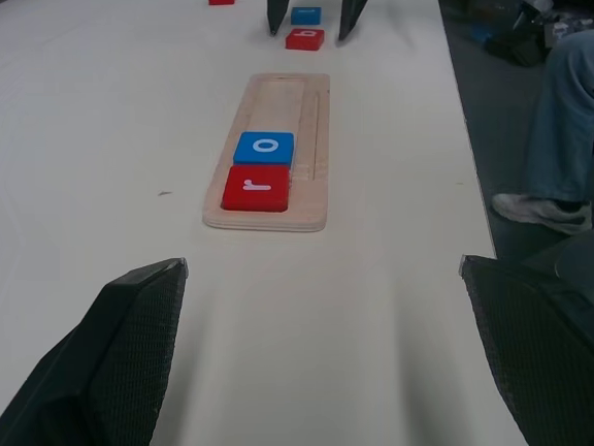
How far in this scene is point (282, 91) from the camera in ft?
0.920

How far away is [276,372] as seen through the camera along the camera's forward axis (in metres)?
0.135

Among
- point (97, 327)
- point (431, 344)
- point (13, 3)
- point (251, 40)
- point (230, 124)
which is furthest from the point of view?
point (13, 3)

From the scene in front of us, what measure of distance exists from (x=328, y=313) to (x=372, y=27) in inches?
12.46

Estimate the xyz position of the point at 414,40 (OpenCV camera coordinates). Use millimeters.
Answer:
(102, -159, 353)

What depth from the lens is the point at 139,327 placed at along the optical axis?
7.4 centimetres

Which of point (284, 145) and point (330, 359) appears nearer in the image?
point (330, 359)

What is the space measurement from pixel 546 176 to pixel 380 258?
111.2 cm

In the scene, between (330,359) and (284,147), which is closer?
(330,359)

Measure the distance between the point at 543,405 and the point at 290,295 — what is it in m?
0.100

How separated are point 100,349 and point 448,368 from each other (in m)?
0.115

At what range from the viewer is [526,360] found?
0.249ft

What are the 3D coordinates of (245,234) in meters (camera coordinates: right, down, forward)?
(-0.023, 0.005, 0.183)

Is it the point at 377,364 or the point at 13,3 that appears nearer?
the point at 377,364

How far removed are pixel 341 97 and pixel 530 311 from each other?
0.228m

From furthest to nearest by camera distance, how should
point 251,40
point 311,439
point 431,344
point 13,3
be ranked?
point 13,3, point 251,40, point 431,344, point 311,439

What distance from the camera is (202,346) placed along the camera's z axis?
5.59 inches

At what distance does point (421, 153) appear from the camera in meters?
0.231

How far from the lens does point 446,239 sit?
0.183 meters

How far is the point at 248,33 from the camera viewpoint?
0.366 meters

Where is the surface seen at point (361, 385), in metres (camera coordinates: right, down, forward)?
(0.021, 0.054, 0.132)

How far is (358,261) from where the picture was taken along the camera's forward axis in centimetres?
17.2

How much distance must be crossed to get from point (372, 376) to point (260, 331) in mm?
42
